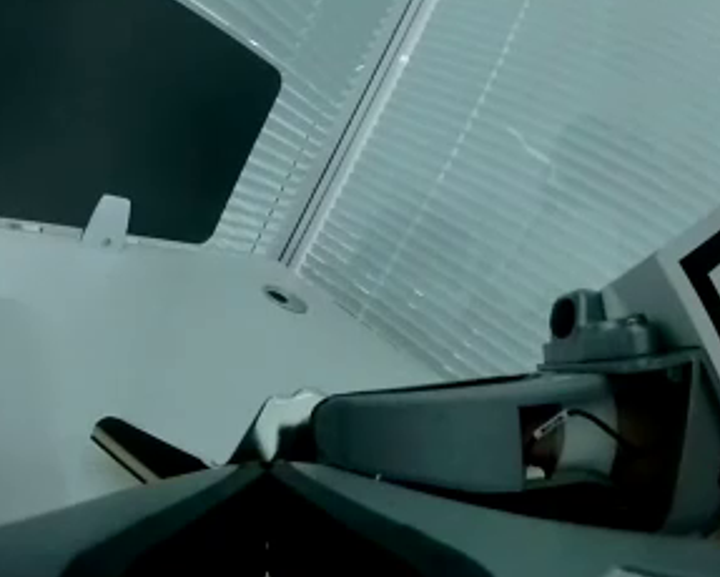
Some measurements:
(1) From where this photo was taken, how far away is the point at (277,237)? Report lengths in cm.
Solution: Approximately 63.4 centimetres.
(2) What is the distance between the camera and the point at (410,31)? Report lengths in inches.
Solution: Approximately 23.2 inches.
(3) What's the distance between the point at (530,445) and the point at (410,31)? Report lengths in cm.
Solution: Approximately 68.0 centimetres.
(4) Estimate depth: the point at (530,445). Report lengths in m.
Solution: Approximately 0.110 metres.
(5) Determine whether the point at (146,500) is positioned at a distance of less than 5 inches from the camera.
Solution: Yep.
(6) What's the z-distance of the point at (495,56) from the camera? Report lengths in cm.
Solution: Approximately 56.3 centimetres.
